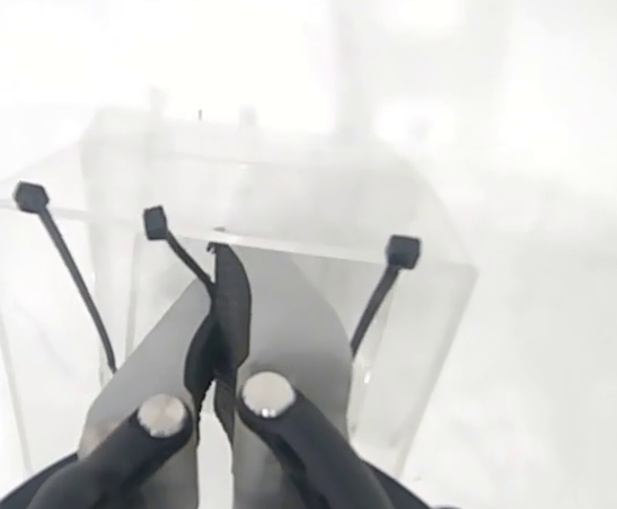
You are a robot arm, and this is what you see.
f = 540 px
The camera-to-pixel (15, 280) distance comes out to 14 cm.
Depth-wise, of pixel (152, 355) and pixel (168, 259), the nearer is pixel (152, 355).
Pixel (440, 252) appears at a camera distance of 13 cm.
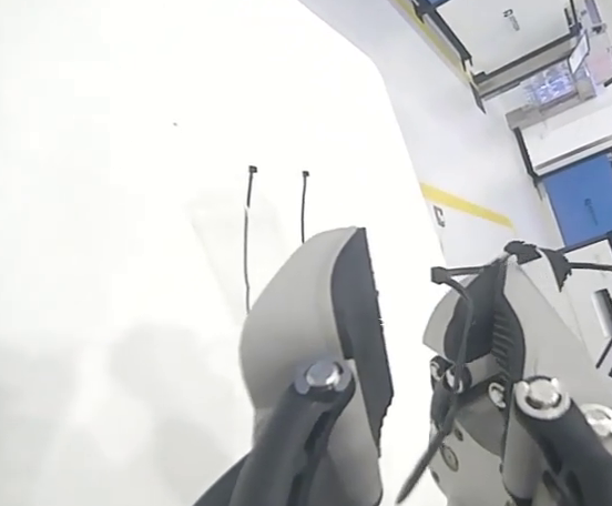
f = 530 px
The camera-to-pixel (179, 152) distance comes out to 37 cm.
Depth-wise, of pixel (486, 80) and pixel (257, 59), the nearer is pixel (257, 59).
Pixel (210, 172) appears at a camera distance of 39 cm.
